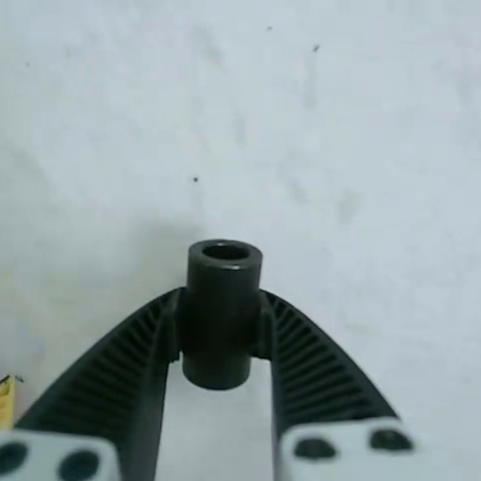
Q1. What length does the black sleeve at pixel (223, 311) have (centimeters)? Answer in JSON.
A1. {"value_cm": 4.1}

Q2. What's the distance from my viewpoint to the black sleeve at pixel (223, 311) (centimeters)? Answer in JSON.
A2. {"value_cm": 11.4}

Q3. Test: the black sleeve at pixel (223, 311) width greater than 1.1cm? Answer in JSON.
A3. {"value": true}

